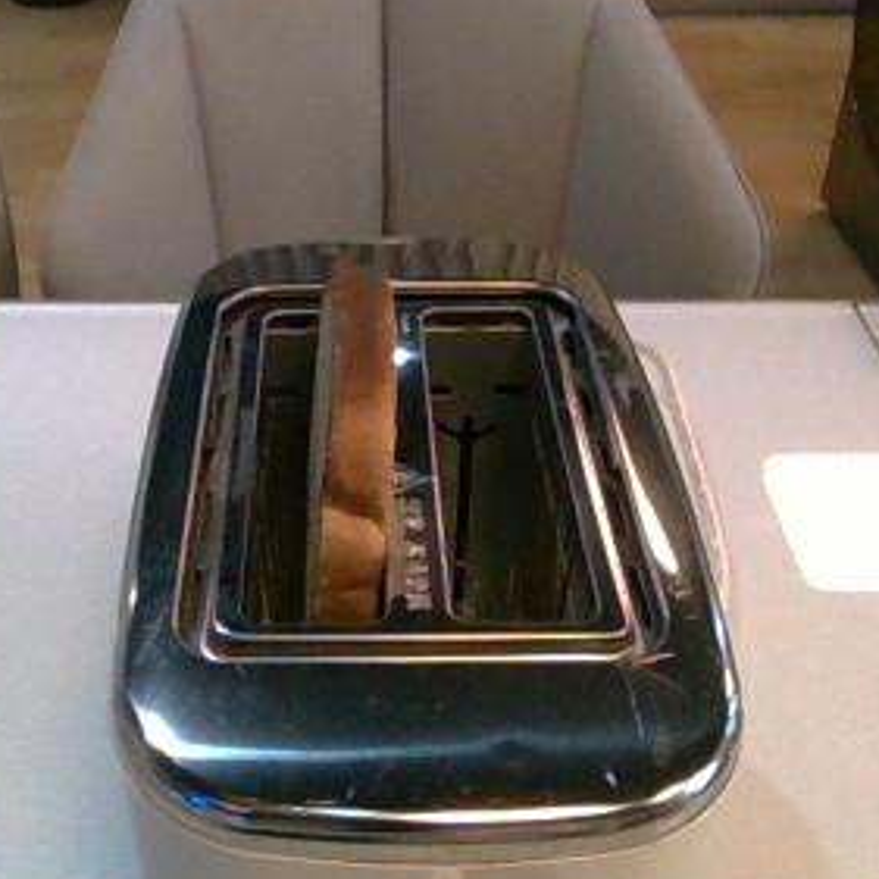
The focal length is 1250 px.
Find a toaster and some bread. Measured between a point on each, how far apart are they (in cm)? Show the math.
Toaster: at (414, 818), depth ≈ 26.0 cm
Bread: at (351, 477), depth ≈ 32.5 cm
Offset in the image plane ≈ 6.5 cm
Depth offset = 32.5 − 26.0 = 6.5 cm
Straight-line distance = √(offset in the image plane² + depth offset²) = √(6.5² + 6.5²) = 9.2 cm
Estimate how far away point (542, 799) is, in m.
0.26
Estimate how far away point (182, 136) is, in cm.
87.7
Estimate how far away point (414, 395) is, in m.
0.38
